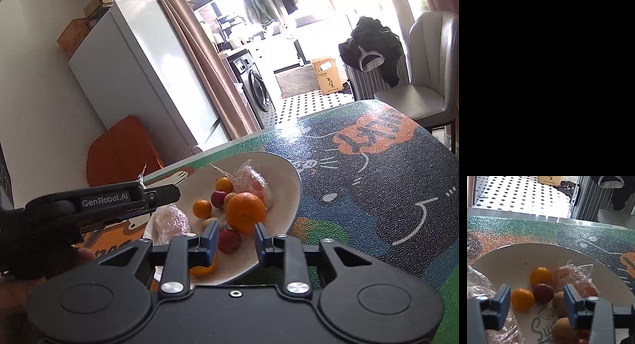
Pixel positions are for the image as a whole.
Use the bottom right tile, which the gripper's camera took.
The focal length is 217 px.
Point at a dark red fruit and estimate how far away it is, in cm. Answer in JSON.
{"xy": [543, 292], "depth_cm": 23.5}
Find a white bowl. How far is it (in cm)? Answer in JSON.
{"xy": [500, 259], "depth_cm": 25.2}
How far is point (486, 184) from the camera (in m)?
2.15
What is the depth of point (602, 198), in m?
1.48
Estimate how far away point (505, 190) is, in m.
2.25
